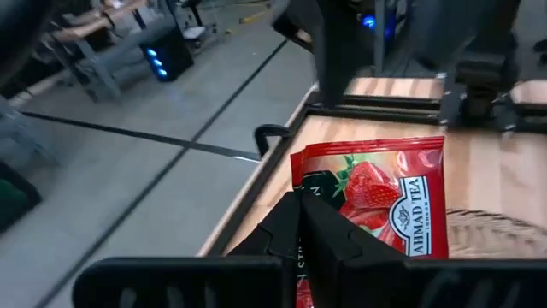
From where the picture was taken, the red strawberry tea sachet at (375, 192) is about 11 centimetres away.
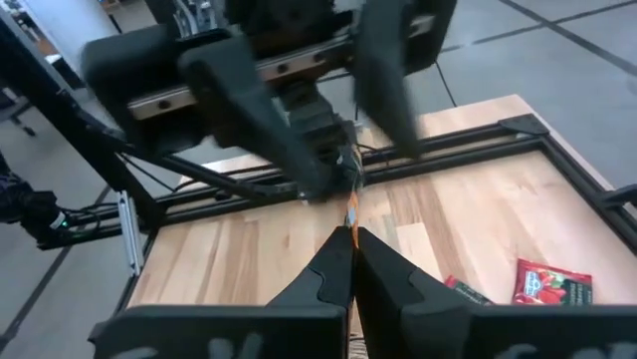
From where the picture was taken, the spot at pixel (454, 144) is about 60 centimetres away.
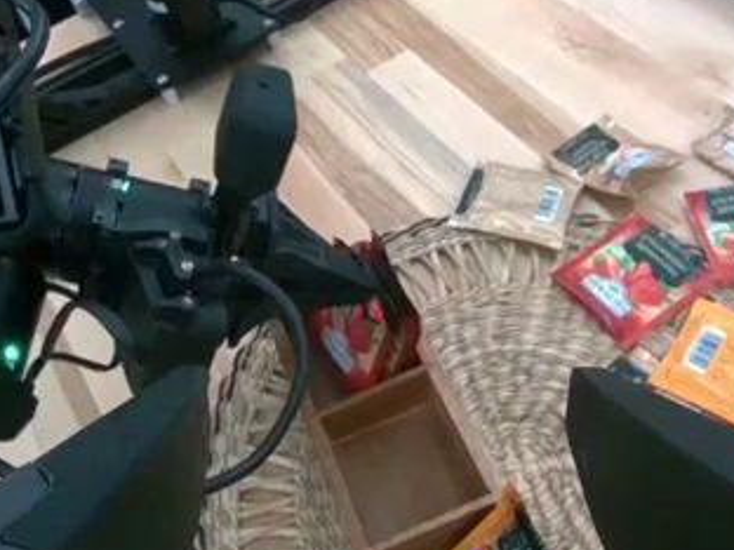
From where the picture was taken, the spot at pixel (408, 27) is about 67 centimetres away.
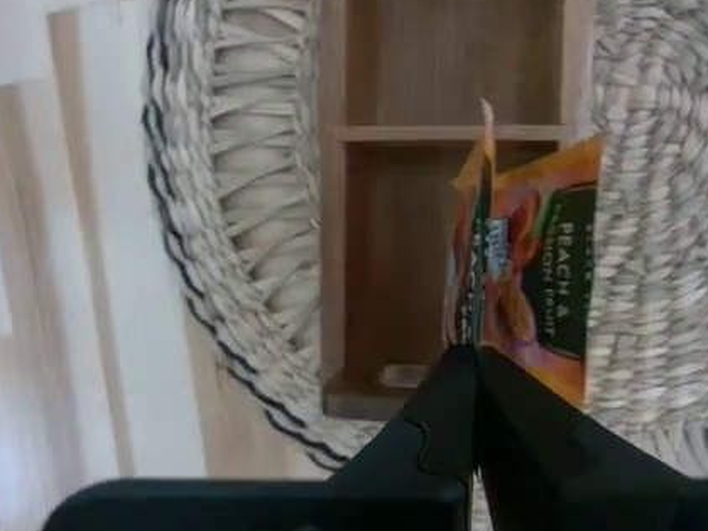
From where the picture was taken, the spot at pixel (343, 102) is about 17 centimetres away.
